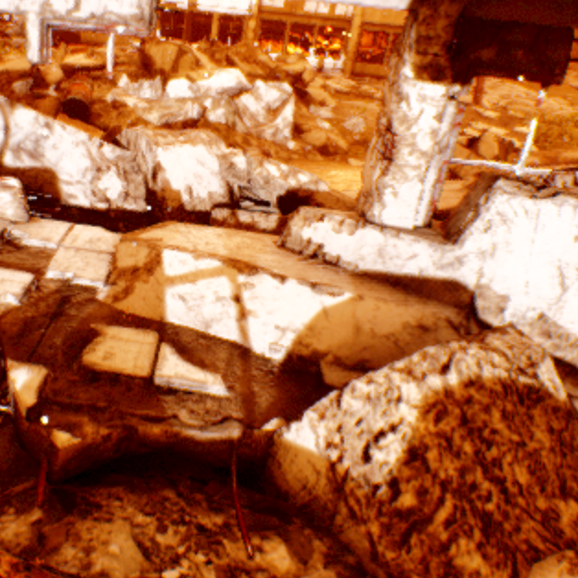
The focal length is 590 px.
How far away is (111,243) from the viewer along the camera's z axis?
536 centimetres

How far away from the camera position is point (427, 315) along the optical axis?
4718mm

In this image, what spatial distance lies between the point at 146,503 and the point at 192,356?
3.56 feet

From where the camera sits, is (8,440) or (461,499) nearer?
(461,499)

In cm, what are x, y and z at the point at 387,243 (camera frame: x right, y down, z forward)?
(79, -42, 528)

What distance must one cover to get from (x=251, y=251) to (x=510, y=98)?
28.1 m

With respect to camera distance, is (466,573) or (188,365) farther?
(188,365)

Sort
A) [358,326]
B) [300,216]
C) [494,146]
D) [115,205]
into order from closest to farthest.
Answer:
1. [358,326]
2. [300,216]
3. [115,205]
4. [494,146]

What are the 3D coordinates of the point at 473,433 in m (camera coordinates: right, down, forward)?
(0.92, 0.73, 3.49)

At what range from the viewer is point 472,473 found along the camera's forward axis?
3.40 meters

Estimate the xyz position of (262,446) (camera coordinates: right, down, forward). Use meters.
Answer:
(-0.20, 0.93, 3.78)

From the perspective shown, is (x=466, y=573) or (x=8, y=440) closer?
(x=466, y=573)

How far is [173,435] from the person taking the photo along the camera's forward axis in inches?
144

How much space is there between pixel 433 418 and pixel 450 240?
7.00ft

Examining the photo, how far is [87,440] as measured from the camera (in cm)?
340

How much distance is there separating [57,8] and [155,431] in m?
3.51

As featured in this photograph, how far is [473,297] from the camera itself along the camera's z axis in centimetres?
513

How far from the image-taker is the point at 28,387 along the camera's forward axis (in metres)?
3.48

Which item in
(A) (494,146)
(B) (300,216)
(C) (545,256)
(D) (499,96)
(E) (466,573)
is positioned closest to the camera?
(E) (466,573)

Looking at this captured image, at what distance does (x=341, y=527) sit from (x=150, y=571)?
1.04m

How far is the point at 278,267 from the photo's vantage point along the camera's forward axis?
5.08 metres

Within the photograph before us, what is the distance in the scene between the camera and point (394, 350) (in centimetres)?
451

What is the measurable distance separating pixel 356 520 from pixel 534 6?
3895 millimetres
